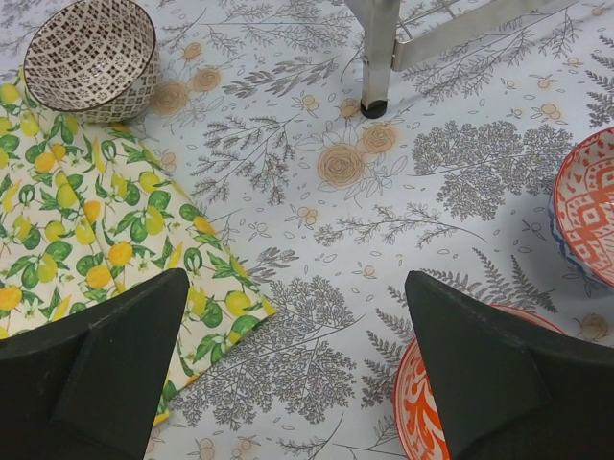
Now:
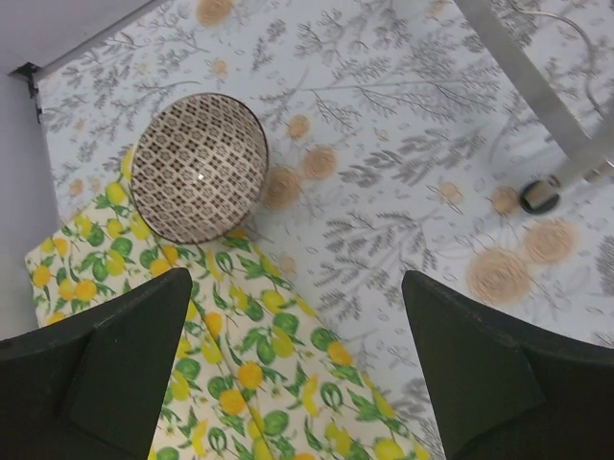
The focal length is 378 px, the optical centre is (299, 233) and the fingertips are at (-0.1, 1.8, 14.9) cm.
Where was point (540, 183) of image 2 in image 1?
[371, 89]
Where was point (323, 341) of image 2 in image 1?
[191, 213]
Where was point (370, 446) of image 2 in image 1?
[223, 299]
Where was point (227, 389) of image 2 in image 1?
[96, 265]
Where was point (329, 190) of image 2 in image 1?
[212, 99]
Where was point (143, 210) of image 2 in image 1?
[36, 79]
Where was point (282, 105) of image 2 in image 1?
[181, 34]
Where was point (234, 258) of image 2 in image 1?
[118, 145]
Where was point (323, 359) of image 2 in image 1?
[189, 228]
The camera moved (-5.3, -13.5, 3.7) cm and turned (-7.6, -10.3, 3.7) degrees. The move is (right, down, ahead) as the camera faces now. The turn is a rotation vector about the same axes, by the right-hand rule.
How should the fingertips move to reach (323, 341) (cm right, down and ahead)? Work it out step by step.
Match in image 1: (191, 213)
Lens distortion: small
Corrected for the turn = (191, 213) rotated by (7.6, 10.3, -3.7) degrees = (258, 168)
Shift in y = 168 - 341 = -173 px
Pixels from centre = 168 - 233 = -65 px
Depth = (focal length * move down - pixels from centre * move ahead) / shift = (378 * (-13.5) - (-65) * 3.7) / (-173) = (-5103 - (-240.5)) / (-173) = -4862.5 / (-173) = 28.1 cm
Right of the camera = (x - centre x) * depth / focal length = (323 - 299) * 28.1 / 378 = 1.8 cm
Down from the camera = (y - centre y) * depth / focal length = (341 - 233) * 28.1 / 378 = 8.0 cm
From the fingertips = (right, down, depth) - fingertips = (1.8, 8.0, 28.1) - (-0.1, 1.8, 14.9) = (1.9, 6.2, 13.2) cm
If I closed now, would that point be between the fingertips? no
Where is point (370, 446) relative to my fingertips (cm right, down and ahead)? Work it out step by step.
Match in image 1: (223, 299)
Lens distortion: small
Corrected for the turn = (223, 299) rotated by (7.6, 10.3, -3.7) degrees = (295, 250)
Shift in y = 250 - 446 = -196 px
Pixels from centre = 250 - 233 = 17 px
Depth = (focal length * move down - pixels from centre * move ahead) / shift = (378 * (-13.5) - 17 * 3.7) / (-196) = (-5103 - 62.9) / (-196) = -5165.9 / (-196) = 26.4 cm
Right of the camera ≈ 5.0 cm
Down from the camera ≈ 15.1 cm
From the fingertips = (right, down, depth) - fingertips = (5.0, 15.1, 26.4) - (-0.1, 1.8, 14.9) = (5.1, 13.3, 11.5) cm
If I closed now, would that point be between the fingertips? no
